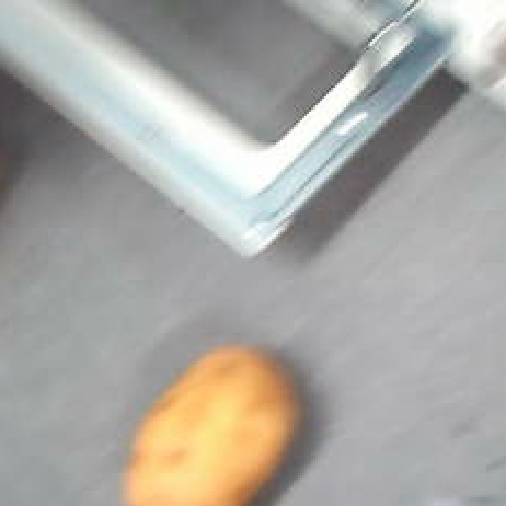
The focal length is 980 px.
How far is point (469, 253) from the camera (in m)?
0.524
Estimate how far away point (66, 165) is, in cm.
53.9
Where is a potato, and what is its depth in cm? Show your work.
Location: (213, 439)
Edges: (158, 400), (262, 487)
Span in pixels = √((262 − 158)² + (487 − 400)²) = 136 px
Real span ≈ 6.2 cm
Depth = focal length × real span ÷ span in pixels = 980 × 6.2 ÷ 136 = 44.7 cm
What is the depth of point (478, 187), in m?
0.537
